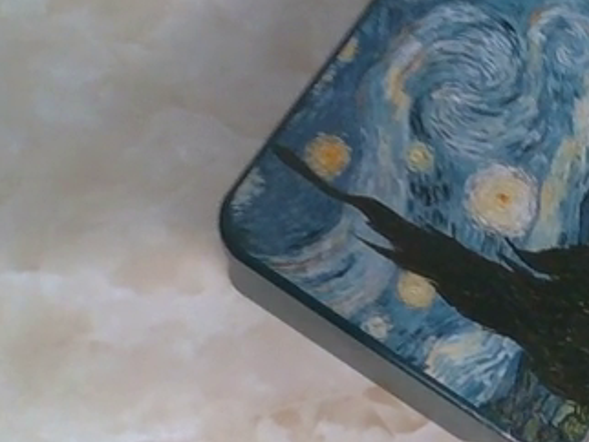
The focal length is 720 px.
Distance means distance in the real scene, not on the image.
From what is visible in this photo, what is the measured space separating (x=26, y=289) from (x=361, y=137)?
139mm

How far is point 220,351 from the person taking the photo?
0.272 m

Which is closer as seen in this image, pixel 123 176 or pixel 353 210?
pixel 353 210

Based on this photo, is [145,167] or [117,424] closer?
[117,424]

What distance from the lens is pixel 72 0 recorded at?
30.4 centimetres

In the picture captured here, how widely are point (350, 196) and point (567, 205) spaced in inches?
2.71

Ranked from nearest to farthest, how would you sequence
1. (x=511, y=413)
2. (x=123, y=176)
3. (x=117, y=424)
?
(x=511, y=413), (x=117, y=424), (x=123, y=176)

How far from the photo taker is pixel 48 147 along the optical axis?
288 mm

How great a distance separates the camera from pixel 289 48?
1.008ft

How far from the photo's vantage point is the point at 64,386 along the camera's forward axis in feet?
0.867

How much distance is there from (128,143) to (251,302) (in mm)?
78

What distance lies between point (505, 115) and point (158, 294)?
142 mm

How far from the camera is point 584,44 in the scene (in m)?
0.234

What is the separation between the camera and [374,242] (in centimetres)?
21.0

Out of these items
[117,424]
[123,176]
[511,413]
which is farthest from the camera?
[123,176]

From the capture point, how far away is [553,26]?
0.768ft

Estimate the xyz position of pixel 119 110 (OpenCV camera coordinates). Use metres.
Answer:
(-0.067, -0.042, 0.294)

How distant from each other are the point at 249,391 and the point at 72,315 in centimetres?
7.0

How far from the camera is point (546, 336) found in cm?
20.7

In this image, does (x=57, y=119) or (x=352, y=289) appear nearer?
(x=352, y=289)

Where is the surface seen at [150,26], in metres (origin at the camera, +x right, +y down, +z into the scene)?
(-0.056, -0.077, 0.304)

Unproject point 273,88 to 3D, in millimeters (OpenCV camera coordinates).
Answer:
(-8, -53, 302)
